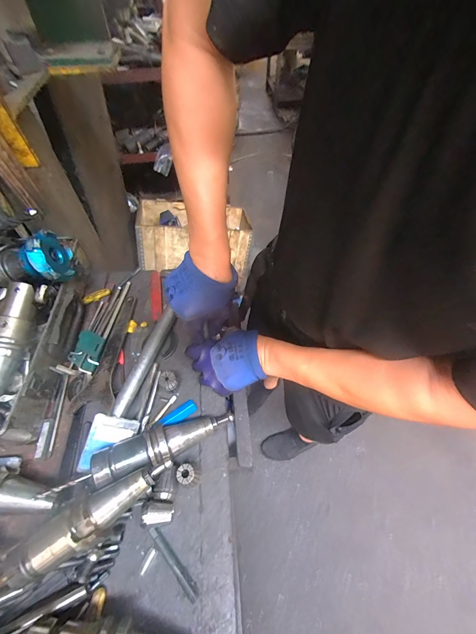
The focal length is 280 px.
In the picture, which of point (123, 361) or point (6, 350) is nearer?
point (6, 350)

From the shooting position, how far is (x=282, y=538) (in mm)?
1002

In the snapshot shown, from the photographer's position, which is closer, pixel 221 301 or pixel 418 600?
pixel 221 301

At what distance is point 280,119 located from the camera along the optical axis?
234.2 cm

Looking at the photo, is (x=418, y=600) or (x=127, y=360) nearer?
(x=127, y=360)

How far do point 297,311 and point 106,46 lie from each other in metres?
0.59

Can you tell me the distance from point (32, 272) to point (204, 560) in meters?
0.49

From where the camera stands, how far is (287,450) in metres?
1.11

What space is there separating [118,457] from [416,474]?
3.919 ft

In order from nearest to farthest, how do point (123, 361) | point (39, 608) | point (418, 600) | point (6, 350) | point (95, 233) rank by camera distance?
point (39, 608) → point (6, 350) → point (123, 361) → point (95, 233) → point (418, 600)

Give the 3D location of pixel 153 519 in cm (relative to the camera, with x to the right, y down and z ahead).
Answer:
(-10.8, 25.9, 36.1)

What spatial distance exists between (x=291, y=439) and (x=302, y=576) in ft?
1.38

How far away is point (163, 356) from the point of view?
50.6cm

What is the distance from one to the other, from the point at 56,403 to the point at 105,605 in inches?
10.91

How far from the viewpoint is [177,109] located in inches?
11.80

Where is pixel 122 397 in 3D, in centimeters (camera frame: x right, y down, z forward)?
(-18.3, 12.7, 44.5)

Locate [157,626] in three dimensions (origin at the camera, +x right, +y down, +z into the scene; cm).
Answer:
(-9.2, 35.3, 32.0)

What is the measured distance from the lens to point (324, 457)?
1.12 metres

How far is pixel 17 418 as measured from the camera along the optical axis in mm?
389

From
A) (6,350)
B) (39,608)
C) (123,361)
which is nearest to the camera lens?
(39,608)

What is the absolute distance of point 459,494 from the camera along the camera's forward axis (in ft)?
3.45

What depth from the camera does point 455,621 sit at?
0.88m

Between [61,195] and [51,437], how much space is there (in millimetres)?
526
